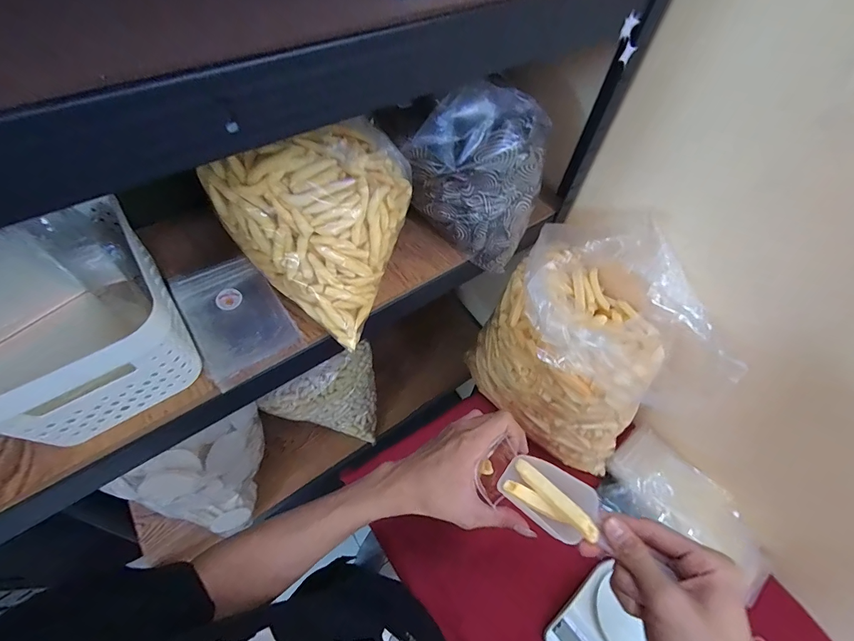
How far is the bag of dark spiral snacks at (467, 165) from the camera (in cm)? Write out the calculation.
Endpoints: (485, 81), (485, 271)
Physical span ≈ 25.1 cm
Apparent span = 271 - 81 = 190 px
Focal length ≈ 370 px
Depth = focal length * physical span / apparent span = 370 * 25.1 / 190 = 48.9 cm
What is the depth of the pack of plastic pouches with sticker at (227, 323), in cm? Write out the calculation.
Endpoints: (206, 268), (262, 370)
Physical span ≈ 14.0 cm
Apparent span = sqrt((262 - 206)^2 + (370 - 268)^2) = 116 px
Depth = focal length * physical span / apparent span = 370 * 14.0 / 116 = 44.7 cm
